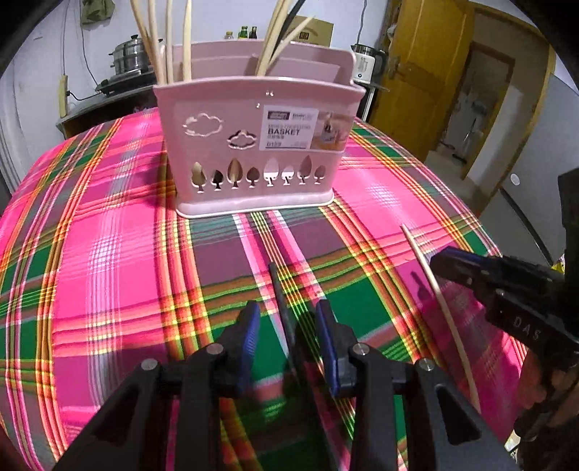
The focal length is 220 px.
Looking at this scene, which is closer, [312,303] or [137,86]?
[312,303]

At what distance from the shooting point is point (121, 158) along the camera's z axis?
22.4 centimetres

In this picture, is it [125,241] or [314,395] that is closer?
[314,395]

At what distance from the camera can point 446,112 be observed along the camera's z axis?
4.268 ft

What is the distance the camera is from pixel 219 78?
9.7cm

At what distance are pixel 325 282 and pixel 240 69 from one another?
0.565ft

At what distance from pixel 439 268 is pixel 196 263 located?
0.182 m

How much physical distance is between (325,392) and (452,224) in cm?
24.8

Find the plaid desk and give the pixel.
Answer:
[91, 253]

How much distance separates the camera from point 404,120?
50.10 inches

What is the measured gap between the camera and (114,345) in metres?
0.100

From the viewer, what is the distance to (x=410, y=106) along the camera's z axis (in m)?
1.183

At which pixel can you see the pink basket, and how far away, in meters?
[258, 144], 0.143 meters

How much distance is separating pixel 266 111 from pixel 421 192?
23.2 centimetres

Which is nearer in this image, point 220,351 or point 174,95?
point 220,351

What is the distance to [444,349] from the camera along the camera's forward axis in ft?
0.413

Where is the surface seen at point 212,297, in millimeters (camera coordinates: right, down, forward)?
(-47, 31, 134)

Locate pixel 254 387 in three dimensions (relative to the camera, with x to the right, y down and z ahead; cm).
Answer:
(-1.7, 7.6, 10.5)

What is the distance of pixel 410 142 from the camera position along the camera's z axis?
147.4cm
